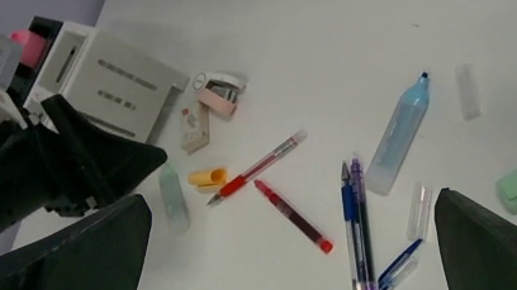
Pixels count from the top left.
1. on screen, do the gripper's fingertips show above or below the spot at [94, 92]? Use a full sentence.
In the photo, the gripper's fingertips are below the spot at [94, 92].
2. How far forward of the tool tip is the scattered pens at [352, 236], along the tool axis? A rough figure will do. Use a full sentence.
For the fingertips to be even with the scattered pens at [352, 236], the arm must advance 0.12 m.
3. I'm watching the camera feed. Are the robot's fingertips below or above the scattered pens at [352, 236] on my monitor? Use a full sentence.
In the camera image, the robot's fingertips are above the scattered pens at [352, 236].
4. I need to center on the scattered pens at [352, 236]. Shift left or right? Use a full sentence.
Relative to the gripper, the scattered pens at [352, 236] is on the right.
